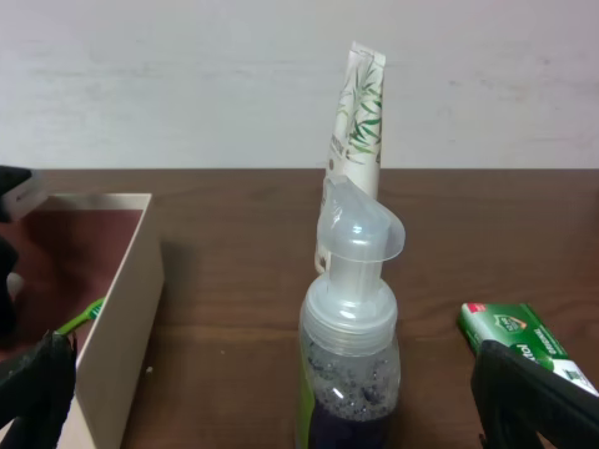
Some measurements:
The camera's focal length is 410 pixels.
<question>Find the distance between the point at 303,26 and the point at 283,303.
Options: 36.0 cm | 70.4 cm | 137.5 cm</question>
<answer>36.0 cm</answer>
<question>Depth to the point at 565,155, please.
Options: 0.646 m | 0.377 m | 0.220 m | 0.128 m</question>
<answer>0.646 m</answer>
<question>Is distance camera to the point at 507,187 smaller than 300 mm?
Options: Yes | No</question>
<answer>No</answer>
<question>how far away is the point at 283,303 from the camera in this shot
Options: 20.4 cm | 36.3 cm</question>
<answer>36.3 cm</answer>
